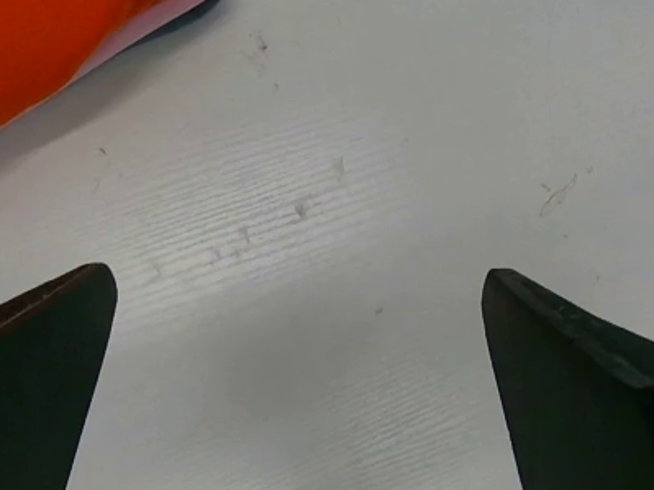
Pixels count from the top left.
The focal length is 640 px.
So how far away from us is the point at <5, 366> in this picture? Roughly 0.102 m.
Distance of the point at <253, 145> relative to the point at <5, 366>? Roughly 0.228 m.
From where this photo was taken, how far away is the point at <240, 290>? Roughly 0.316 m.
Is it more than 0.6 m from the camera to the point at <441, 108>? No.
Estimate the distance that separates the point at <240, 290> and the point at <171, 35>. Roughly 0.134 m.
What's the length of the vector from the point at <441, 108> to the point at <402, 395>? Roughly 0.145 m.
